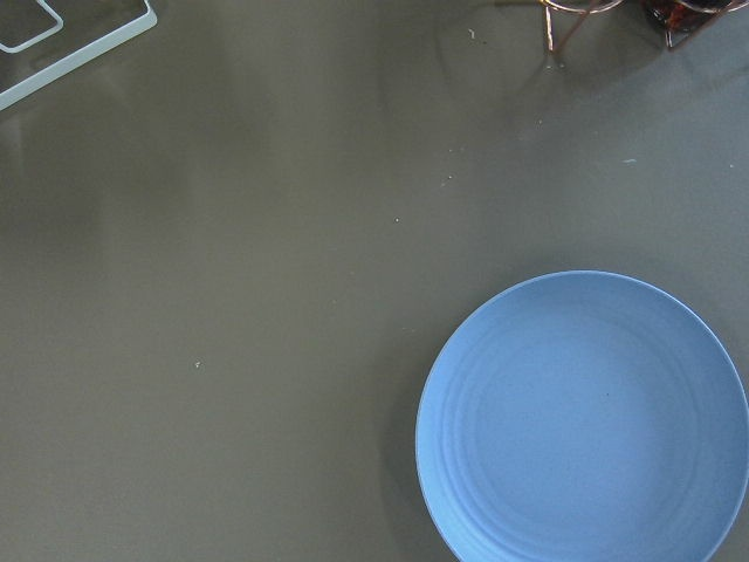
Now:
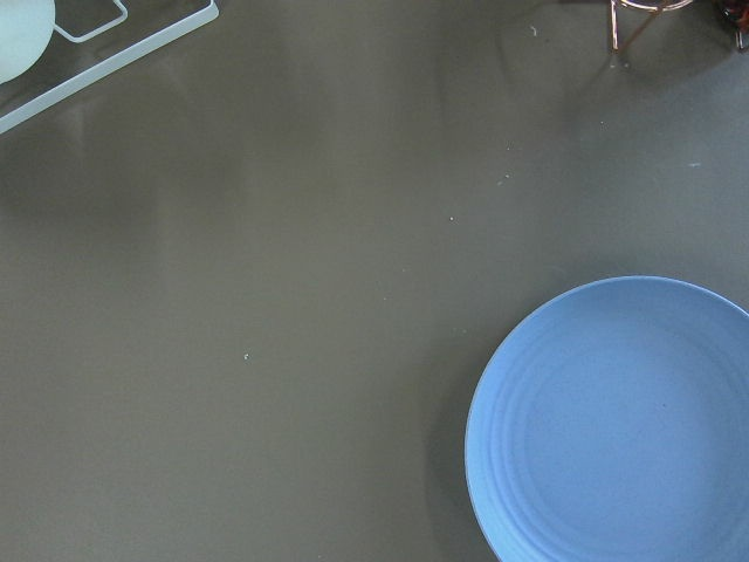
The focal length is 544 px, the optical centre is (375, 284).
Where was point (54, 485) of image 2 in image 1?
[6, 502]
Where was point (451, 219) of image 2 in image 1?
[396, 221]
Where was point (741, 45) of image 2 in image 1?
[670, 43]
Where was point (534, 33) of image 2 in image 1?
[471, 35]
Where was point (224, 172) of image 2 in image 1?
[168, 181]
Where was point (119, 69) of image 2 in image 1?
[57, 79]
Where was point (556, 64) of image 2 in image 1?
[494, 66]
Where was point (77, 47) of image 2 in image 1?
[12, 57]
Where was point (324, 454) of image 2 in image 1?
[279, 458]
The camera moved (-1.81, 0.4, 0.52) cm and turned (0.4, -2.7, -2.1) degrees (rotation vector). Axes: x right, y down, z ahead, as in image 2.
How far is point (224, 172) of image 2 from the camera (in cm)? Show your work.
In image 1: (168, 181)
Lens distortion: small
With the camera's turn undone = (168, 181) rotated by (-0.4, 2.7, 2.1) degrees = (201, 180)
Shift in x = 201 - 224 = -23 px
Pixels from centre = 201 - 375 = -174 px
Depth = (focal length · move right - pixels from centre · move ahead) / shift = (544 · (-1.81) - (-174) · 0.52) / (-23) = (-984.64 - (-90.48)) / (-23) = -894.16 / (-23) = 38.9 cm
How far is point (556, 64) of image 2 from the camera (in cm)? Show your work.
In image 1: (494, 66)
Lens distortion: small
With the camera's turn undone = (494, 66) rotated by (-0.4, 2.7, 2.1) degrees = (529, 73)
Shift in x = 529 - 556 = -27 px
Pixels from centre = 529 - 375 = 154 px
Depth = (focal length · move right - pixels from centre · move ahead) / shift = (544 · (-1.81) - 154 · 0.52) / (-27) = (-984.64 - 80.08) / (-27) = -1064.72 / (-27) = 39.4 cm
